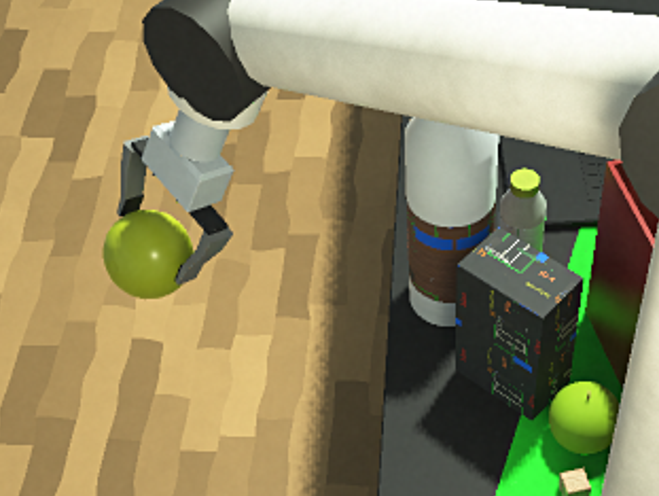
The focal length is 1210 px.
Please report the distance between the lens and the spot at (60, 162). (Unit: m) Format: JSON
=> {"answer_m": 2.39}
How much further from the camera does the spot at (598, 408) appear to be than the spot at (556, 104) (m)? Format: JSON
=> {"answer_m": 0.48}
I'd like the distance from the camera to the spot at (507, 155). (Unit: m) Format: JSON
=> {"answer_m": 1.42}
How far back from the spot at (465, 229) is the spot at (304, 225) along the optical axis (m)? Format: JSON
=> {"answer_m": 1.07}
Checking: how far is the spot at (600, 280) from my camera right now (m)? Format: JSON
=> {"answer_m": 1.20}
